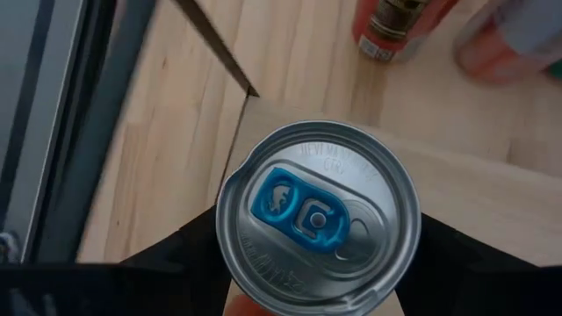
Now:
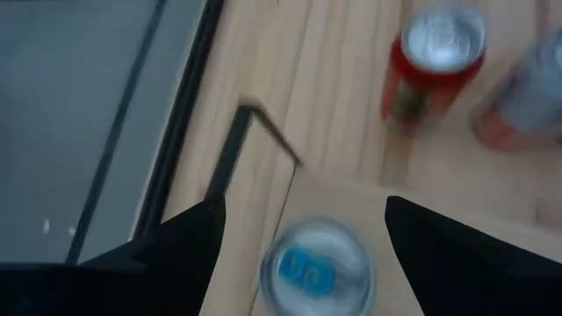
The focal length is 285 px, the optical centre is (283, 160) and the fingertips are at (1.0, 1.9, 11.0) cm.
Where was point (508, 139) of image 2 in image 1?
[499, 68]
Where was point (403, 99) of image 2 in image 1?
[385, 8]
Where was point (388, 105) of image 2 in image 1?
[362, 23]
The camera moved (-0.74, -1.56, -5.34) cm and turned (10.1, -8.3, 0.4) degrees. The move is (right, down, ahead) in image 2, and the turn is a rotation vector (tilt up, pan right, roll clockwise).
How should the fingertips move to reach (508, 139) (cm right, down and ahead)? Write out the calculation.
Same point in image 1: (499, 68)
Lens distortion: small
Without the rotation = (499, 68) rotated by (-10.1, 8.3, -0.4) degrees = (560, 111)
Parallax in x = 560 - 508 = 52 px
Pixels from centre = 560 - 283 = 277 px
Depth = (focal length * move right - pixels from centre * move ahead) / parallax = (285 * (-0.74) - 277 * (-5.34)) / 52 = (-210.9 - (-1479.18)) / 52 = 1268.28 / 52 = 24.4 cm
Right of the camera ≈ 19.6 cm
Down from the camera ≈ -1.9 cm
Offset = (right, down, depth) - fingertips = (19.6, -1.9, 24.4) - (1.0, 1.9, 11.0) = (18.6, -3.8, 13.4) cm
Between the fingers? no
